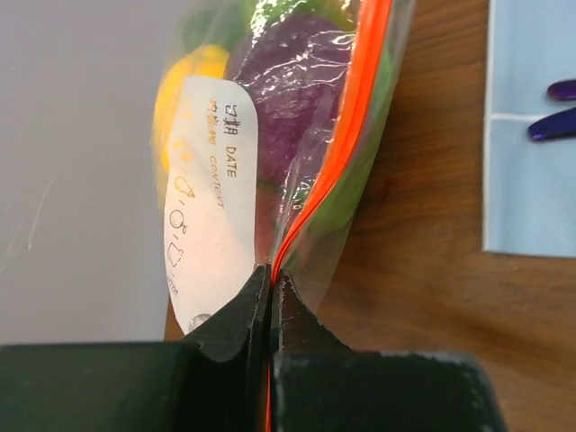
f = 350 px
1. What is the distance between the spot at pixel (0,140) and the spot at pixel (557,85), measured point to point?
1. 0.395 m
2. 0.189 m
1
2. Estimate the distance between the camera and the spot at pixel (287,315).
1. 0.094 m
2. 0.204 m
1
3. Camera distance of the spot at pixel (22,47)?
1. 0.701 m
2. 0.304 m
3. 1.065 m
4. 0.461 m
2
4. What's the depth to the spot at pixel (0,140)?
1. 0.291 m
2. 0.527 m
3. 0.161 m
1
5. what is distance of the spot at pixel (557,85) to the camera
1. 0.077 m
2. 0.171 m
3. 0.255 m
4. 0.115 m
2
